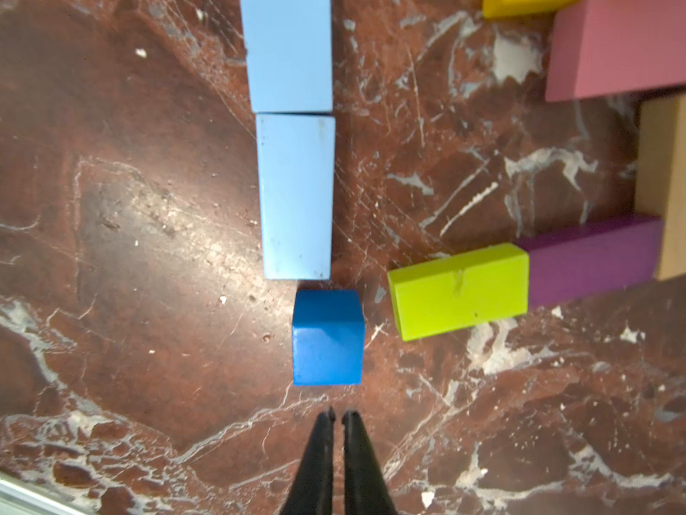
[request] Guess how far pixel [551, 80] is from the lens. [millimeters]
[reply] 116 millimeters
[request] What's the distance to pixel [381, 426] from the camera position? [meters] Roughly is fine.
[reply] 0.18 meters
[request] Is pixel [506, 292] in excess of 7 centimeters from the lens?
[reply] yes
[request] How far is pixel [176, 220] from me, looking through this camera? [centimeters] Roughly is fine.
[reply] 13 centimeters
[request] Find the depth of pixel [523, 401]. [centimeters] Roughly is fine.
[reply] 18 centimeters
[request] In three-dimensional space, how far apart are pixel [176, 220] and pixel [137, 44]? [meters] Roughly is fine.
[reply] 0.06 meters
